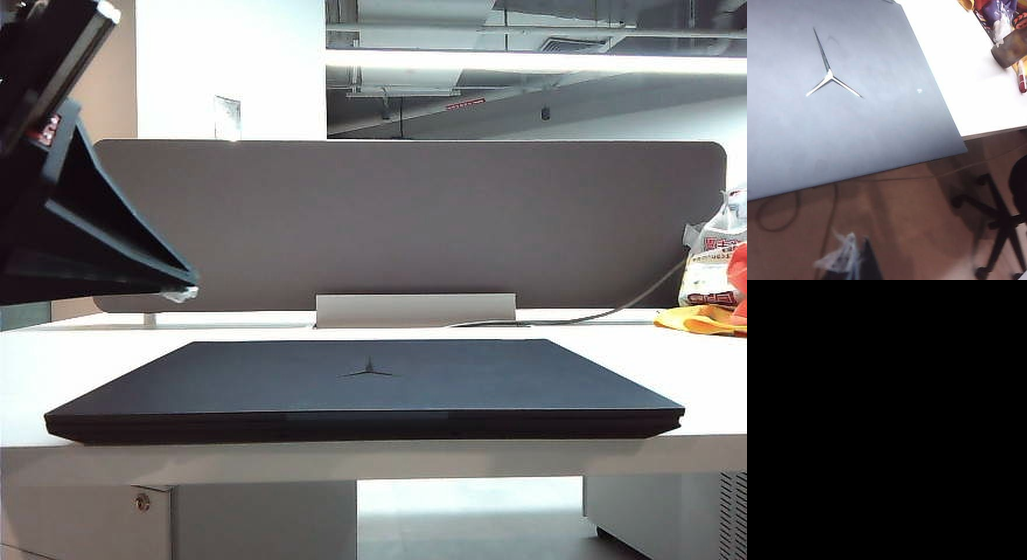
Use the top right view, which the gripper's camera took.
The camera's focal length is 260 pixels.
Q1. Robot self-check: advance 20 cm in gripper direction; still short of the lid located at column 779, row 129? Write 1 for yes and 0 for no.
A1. 0

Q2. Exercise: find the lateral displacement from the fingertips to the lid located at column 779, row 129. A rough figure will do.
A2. Estimate: 7 cm left.

